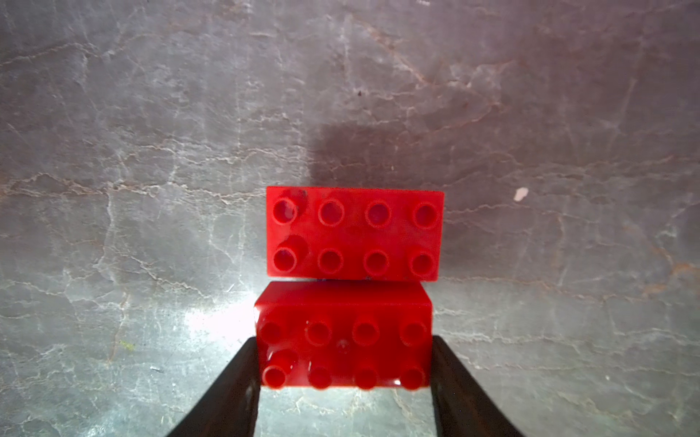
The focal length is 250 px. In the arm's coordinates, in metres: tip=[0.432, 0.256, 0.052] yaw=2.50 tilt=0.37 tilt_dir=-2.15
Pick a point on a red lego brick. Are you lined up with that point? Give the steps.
Red lego brick: pixel (339, 232)
Where the gripper would land: (347, 353)
Gap right in the picture ~ -0.003 m
Gap up in the picture ~ 0.045 m
Picture right, in the arm's axes = (cos(yaw), sin(yaw)) = (cos(2.50), sin(2.50)) = (-0.801, 0.598)
Picture up, in the arm's axes = (-sin(yaw), cos(yaw)) = (-0.598, -0.801)
Move = gap right * picture right + gap up * picture up = -0.003 * (-0.801, 0.598) + 0.045 * (-0.598, -0.801) = (-0.025, -0.038) m
New position = tip + move = (0.432, 0.256) + (-0.025, -0.038) = (0.407, 0.218) m
Length of the move = sqrt((-0.025)**2 + (-0.038)**2) = 0.045 m
Lined up (within 0.02 m)? 0.045 >= 0.02, so no
